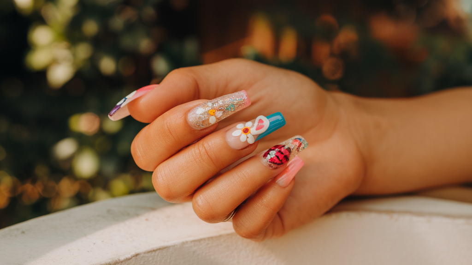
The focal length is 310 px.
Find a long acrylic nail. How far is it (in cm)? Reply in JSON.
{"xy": [217, 109], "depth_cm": 12.5}
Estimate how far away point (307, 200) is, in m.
0.144
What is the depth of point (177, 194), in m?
0.125
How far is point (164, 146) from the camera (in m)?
0.125
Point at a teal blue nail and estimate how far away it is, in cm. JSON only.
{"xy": [273, 124], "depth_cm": 12.9}
